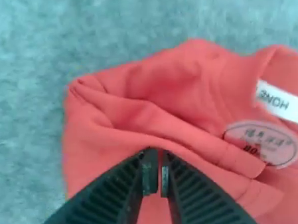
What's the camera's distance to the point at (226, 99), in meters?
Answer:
0.127 meters.
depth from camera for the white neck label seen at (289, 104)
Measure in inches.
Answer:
5.0 inches.
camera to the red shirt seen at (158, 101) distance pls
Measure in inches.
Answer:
5.1 inches.
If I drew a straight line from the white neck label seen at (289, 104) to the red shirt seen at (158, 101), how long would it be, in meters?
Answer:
0.057 meters.
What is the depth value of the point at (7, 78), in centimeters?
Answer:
13.0 centimeters.
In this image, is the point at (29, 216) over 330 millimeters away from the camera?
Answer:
No.
